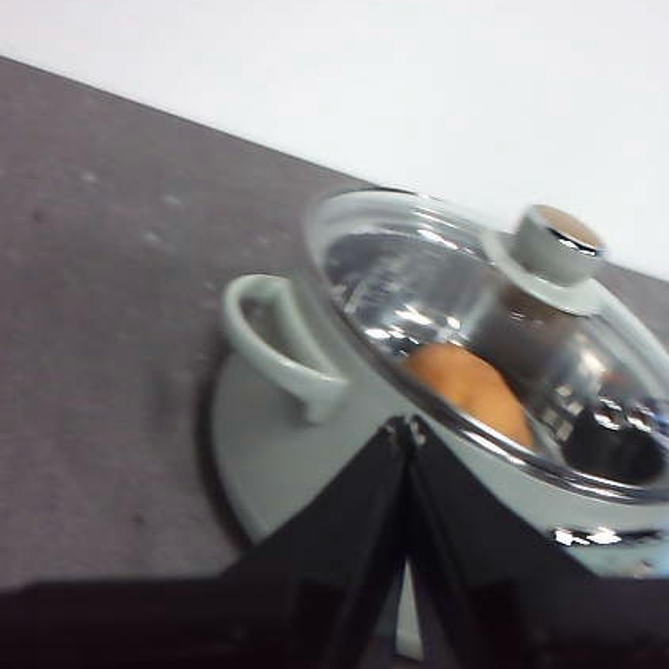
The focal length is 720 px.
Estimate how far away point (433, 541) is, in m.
0.092
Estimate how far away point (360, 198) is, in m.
0.409
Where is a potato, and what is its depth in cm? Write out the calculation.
Location: (470, 389)
Edges: (419, 350), (528, 423)
Size in pixels = sqrt((528 - 419)^2 + (423 - 350)^2) = 131 px
Actual size ≈ 7.1 cm
Distance = focal length * actual size / size in pixels = 720 * 7.1 / 131 = 39.0 cm
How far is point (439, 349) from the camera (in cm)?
39.8
